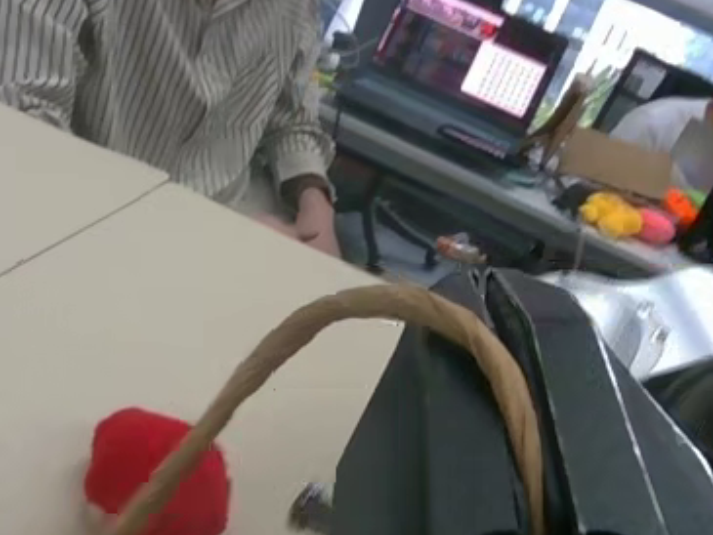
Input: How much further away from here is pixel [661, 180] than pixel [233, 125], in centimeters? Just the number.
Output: 24.3
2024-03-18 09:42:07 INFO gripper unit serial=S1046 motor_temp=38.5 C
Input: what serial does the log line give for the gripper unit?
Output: S1046
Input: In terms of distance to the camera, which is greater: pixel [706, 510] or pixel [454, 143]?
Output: pixel [454, 143]
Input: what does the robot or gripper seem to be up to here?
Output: maybe handling a bag by its handle
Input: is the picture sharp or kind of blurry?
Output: it's kind of blurry and soft, with bright light coming from the windows at the back.
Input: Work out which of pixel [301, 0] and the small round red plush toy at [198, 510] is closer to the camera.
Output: small round red plush toy at [198, 510]
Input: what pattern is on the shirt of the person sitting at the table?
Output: it has thin dark vertical stripes on a pale background.
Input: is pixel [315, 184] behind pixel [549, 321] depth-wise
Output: yes
